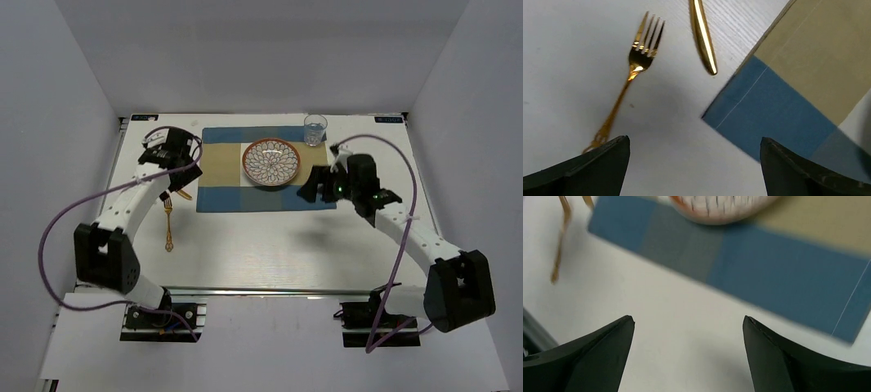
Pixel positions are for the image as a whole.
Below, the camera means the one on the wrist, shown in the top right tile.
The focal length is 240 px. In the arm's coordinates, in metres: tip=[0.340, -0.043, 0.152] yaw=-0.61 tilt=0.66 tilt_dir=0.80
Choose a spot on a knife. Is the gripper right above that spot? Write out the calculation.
Knife: pixel (700, 25)
Going straight down, the gripper lands at: (685, 103)
Gap right in the picture ~ 0.019 m
Gap up in the picture ~ 0.086 m
Picture right, in the arm's axes = (cos(yaw), sin(yaw)) = (cos(-0.61), sin(-0.61)) = (0.820, -0.573)
Picture up, in the arm's axes = (-sin(yaw), cos(yaw)) = (0.573, 0.820)
Move = gap right * picture right + gap up * picture up = 0.019 * (0.820, -0.573) + 0.086 * (0.573, 0.820) = (0.065, 0.060) m
New position = tip + move = (0.340, -0.043) + (0.065, 0.060) = (0.405, 0.017) m
Length of the move = sqrt(0.065**2 + 0.060**2) = 0.088 m
Lined up (within 0.02 m)? 0.088 >= 0.02, so no
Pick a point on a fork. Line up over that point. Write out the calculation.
Fork: pixel (628, 83)
Going straight down, the gripper lands at: (685, 103)
Gap right in the picture ~ -0.064 m
Gap up in the picture ~ 0.025 m
Picture right, in the arm's axes = (cos(yaw), sin(yaw)) = (cos(-0.61), sin(-0.61)) = (0.820, -0.573)
Picture up, in the arm's axes = (-sin(yaw), cos(yaw)) = (0.573, 0.820)
Move = gap right * picture right + gap up * picture up = -0.064 * (0.820, -0.573) + 0.025 * (0.573, 0.820) = (-0.038, 0.057) m
New position = tip + move = (0.340, -0.043) + (-0.038, 0.057) = (0.302, 0.014) m
Length of the move = sqrt((-0.038)**2 + 0.057**2) = 0.069 m
Lined up to begin with (within 0.02 m)? 0.069 >= 0.02, so no
